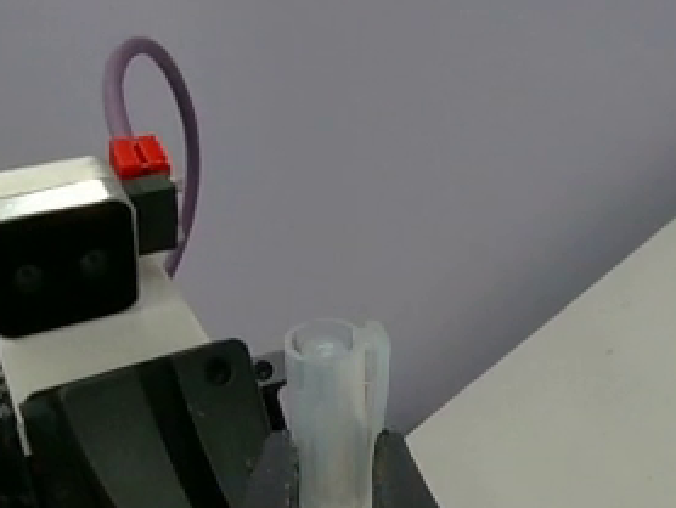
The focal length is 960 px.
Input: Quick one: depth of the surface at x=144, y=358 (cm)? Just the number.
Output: 25.7
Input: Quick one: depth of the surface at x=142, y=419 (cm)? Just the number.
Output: 23.9
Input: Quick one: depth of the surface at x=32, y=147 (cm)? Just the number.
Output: 67.2
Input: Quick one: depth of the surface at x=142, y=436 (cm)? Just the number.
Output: 23.6
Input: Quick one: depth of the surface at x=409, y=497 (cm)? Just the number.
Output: 11.2
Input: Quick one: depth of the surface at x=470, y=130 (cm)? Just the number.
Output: 74.8
